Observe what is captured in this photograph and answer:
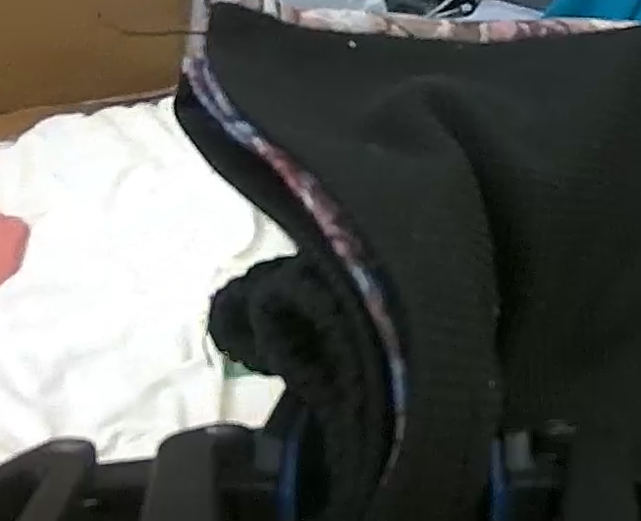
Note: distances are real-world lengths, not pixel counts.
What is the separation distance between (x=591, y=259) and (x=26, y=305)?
0.407 m

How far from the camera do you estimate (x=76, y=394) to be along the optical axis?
1.396 ft

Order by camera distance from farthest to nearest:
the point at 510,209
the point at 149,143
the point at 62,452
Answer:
the point at 149,143
the point at 510,209
the point at 62,452

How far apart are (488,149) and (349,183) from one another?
0.037m

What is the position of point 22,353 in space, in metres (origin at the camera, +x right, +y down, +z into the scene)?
(-0.192, 0.061, 0.437)

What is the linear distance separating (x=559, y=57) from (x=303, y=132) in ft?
0.247

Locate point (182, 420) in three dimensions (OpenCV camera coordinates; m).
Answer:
(-0.083, 0.095, 0.423)

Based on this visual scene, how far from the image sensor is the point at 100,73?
61.5 centimetres

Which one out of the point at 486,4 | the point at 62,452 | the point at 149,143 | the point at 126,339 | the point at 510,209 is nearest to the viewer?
the point at 62,452

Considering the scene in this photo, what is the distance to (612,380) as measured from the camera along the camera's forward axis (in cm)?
15.1

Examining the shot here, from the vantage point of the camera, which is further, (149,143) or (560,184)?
(149,143)

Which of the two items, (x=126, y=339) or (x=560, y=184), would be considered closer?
(x=560, y=184)

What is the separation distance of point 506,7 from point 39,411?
78.1cm

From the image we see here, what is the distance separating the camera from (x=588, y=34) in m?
0.168

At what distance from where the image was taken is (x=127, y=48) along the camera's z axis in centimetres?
60.8

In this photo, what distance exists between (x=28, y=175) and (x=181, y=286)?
6.29 inches

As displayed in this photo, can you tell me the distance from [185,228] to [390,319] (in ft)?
1.438

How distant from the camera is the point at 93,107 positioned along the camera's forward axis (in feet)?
2.061

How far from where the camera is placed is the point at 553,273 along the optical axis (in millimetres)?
144

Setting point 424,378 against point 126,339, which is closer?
point 424,378

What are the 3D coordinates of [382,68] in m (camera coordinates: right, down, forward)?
(0.013, -0.042, 0.156)

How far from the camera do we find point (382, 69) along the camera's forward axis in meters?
0.155

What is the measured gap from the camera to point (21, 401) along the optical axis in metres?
0.414
